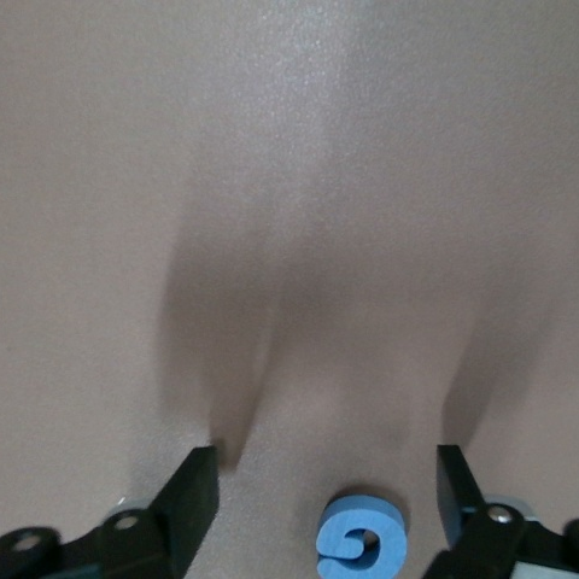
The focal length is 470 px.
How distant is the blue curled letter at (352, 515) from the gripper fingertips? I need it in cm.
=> About 2.0 cm.
